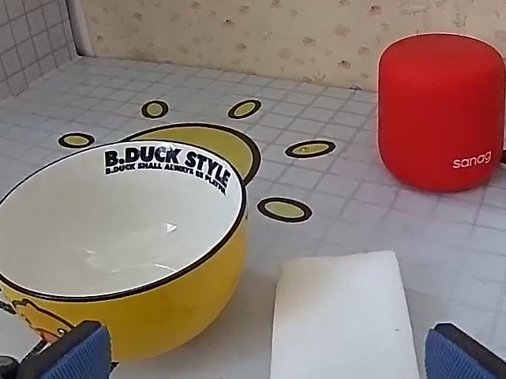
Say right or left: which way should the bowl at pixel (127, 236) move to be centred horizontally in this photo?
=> right
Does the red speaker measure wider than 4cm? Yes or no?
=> Yes
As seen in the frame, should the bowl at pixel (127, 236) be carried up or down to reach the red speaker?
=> up
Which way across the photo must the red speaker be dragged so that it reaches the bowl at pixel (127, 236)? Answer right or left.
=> left
